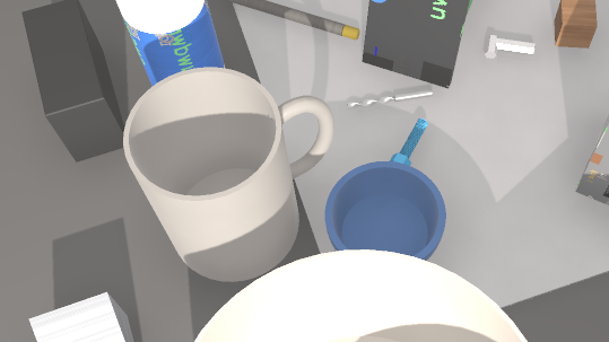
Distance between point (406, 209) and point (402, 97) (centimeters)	9
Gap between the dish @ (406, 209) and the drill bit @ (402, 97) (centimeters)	7
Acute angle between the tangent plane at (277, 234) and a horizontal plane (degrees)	90
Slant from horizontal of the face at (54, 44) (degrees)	0
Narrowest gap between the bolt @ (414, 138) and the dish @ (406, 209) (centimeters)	1
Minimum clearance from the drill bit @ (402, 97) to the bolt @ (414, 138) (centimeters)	2
